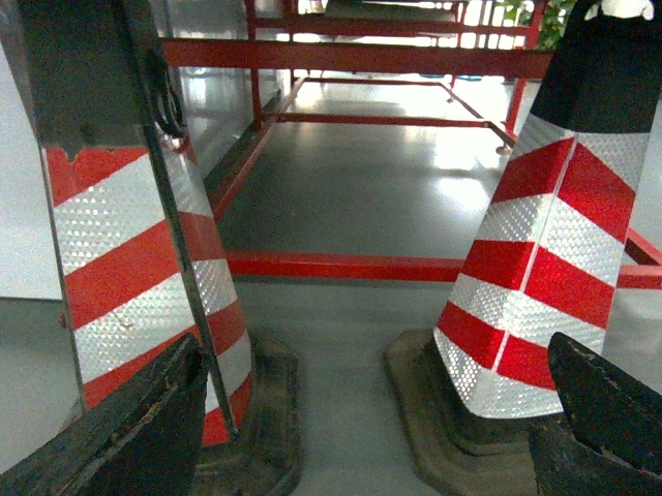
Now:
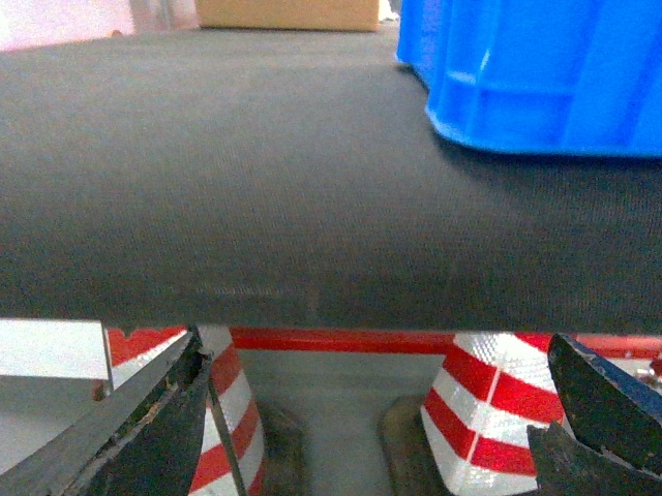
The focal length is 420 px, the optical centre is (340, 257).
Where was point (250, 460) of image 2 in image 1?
[234, 363]
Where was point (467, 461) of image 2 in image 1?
[492, 371]
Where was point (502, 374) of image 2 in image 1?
[540, 250]
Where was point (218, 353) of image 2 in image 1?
[193, 212]
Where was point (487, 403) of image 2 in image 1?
[521, 291]
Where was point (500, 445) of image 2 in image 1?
[533, 349]
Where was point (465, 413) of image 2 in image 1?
[492, 311]
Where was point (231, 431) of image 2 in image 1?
[208, 311]
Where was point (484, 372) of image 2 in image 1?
[518, 251]
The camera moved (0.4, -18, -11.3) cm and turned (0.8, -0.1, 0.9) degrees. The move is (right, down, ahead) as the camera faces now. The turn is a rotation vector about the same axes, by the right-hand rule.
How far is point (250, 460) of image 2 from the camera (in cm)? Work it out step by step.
In image 1: (234, 363)
Lens distortion: small
Corrected for the turn = (234, 363) rotated by (-0.8, 0.1, -0.9) degrees = (236, 371)
Disparity in y = 371 - 460 = -89 px
Pixels from centre = 371 - 257 = 114 px
Depth = (focal length × move down - pixels from centre × move ahead) / disparity = (420 × (-18) - 114 × (-11.3)) / (-89) = (-7560 - (-1288.2)) / (-89) = -6271.8 / (-89) = 70.5 cm
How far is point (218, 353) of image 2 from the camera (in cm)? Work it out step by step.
In image 1: (193, 212)
Lens distortion: small
Corrected for the turn = (193, 212) rotated by (-0.8, 0.1, -0.9) degrees = (193, 220)
Disparity in y = 220 - 353 = -133 px
Pixels from centre = 220 - 257 = -37 px
Depth = (focal length × move down - pixels from centre × move ahead) / disparity = (420 × (-18) - (-37) × (-11.3)) / (-133) = (-7560 - 418.1) / (-133) = -7978.1 / (-133) = 60.0 cm
